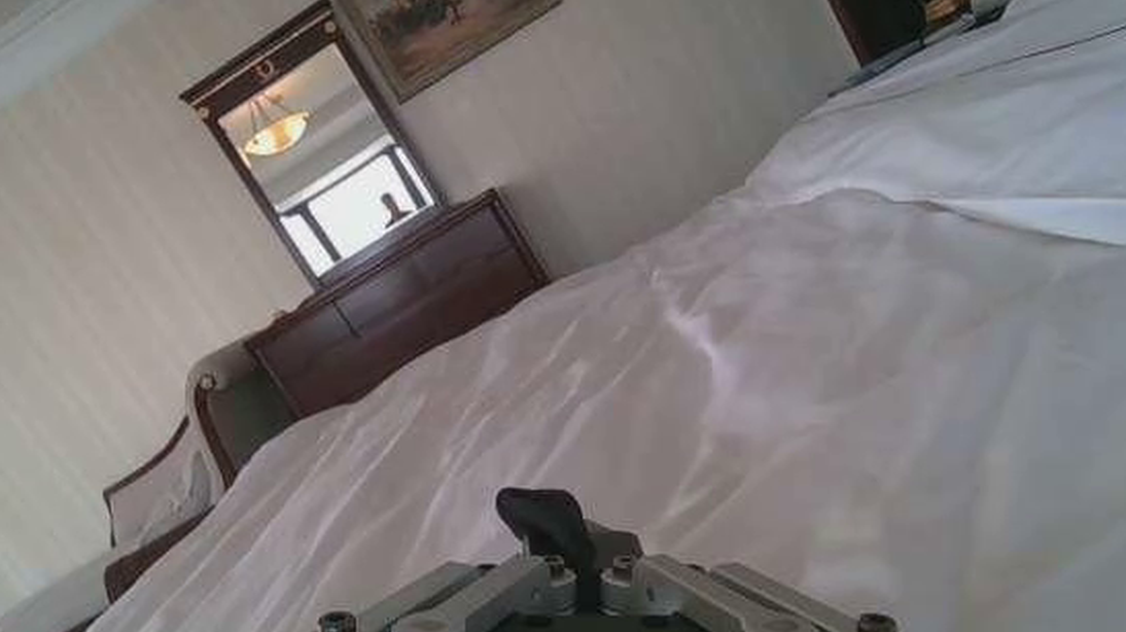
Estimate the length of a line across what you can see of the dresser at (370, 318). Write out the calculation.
Actual size ≈ 111.1 cm
Opposite edges: (272, 377), (517, 231)
Apparent size = √((517 - 272)² + (377 - 231)²) = 285 px
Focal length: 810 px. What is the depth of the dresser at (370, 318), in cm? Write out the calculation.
Distance from the camera = focal length · actual size / apparent size = 810 · 111.1 / 285 = 315.8 cm
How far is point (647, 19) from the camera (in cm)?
328.2
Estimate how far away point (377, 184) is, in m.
3.418
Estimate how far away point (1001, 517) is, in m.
0.305
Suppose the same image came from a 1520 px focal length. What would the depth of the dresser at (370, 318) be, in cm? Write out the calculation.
Distance from the camera = focal length · actual size / apparent size = 1520 · 111.1 / 285 = 592.5 cm
